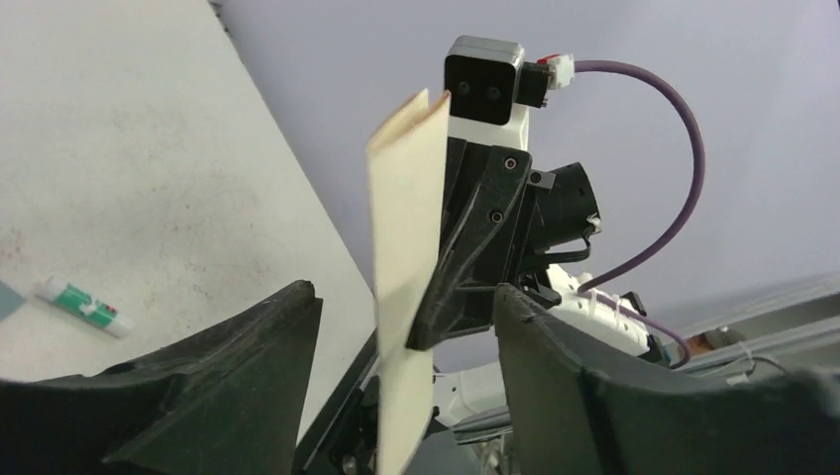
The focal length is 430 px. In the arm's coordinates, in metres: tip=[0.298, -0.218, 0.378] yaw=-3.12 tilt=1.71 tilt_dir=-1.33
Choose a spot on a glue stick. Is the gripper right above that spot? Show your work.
Glue stick: at (59, 292)
Where the gripper would land: (396, 294)
Gap right in the picture ~ -0.033 m
Gap up in the picture ~ 0.159 m
Picture right, in the arm's axes = (cos(yaw), sin(yaw)) = (cos(-3.12), sin(-3.12)) = (-1.000, -0.022)
Picture up, in the arm's axes = (-sin(yaw), cos(yaw)) = (0.022, -1.000)
Move = gap right * picture right + gap up * picture up = -0.033 * (-1.000, -0.022) + 0.159 * (0.022, -1.000) = (0.036, -0.158) m
Target = tip + move = (0.298, -0.218) + (0.036, -0.158) = (0.334, -0.376) m
Length of the move = sqrt(0.036**2 + (-0.158)**2) = 0.162 m
Lined up (within 0.02 m)? 0.162 >= 0.02, so no
